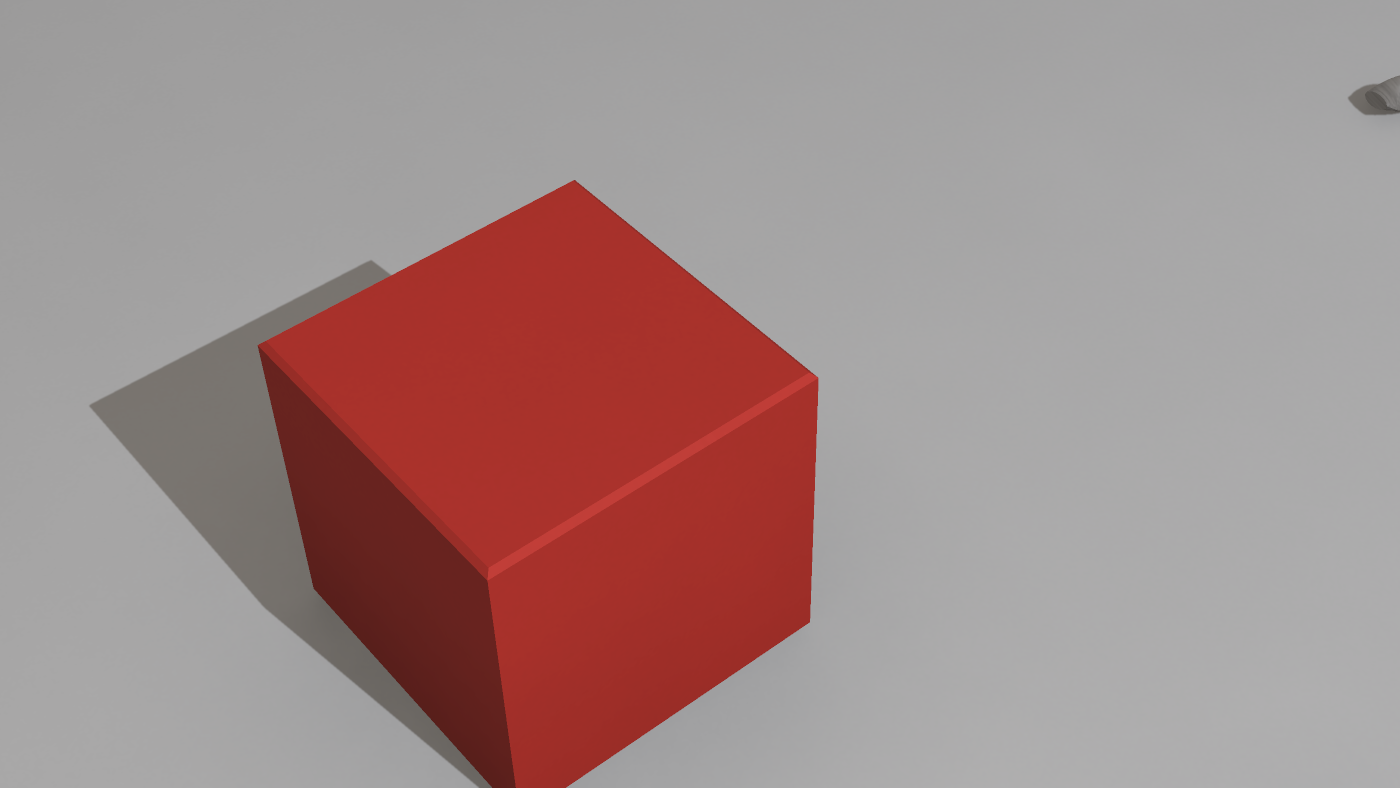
Prompt: Quick one: depth of the cube located at (x=550, y=484)? Report lengths in inches. Tell me briefly.
Response: Roughly 10.0 inches from the viewpoint.

Prompt: Report the point-to-point distance between the surface at (x=447, y=649) and the cube located at (x=550, y=484). Report lengths in inches. Tell me briefly.
Response: Roughly 1.2 inches.

Prompt: From this vantage point, how far off is the surface at (x=825, y=440)? Report lengths in inches. Tell me briefly.
Response: 13.0 inches or so.

Prompt: Please estimate how far the surface at (x=602, y=592) lies from the surface at (x=309, y=545). Report lengths in inches. Tell me briefly.
Response: About 2.2 inches, straight-line.

Prompt: Answer this for the image: the surface at (x=36, y=2) closer to the camera than the surface at (x=602, y=592)? (Y/N)
Response: N.

Prompt: Given 5 inches, is the surface at (x=447, y=649) nearer the camera than that? (Y/N)
Response: N.

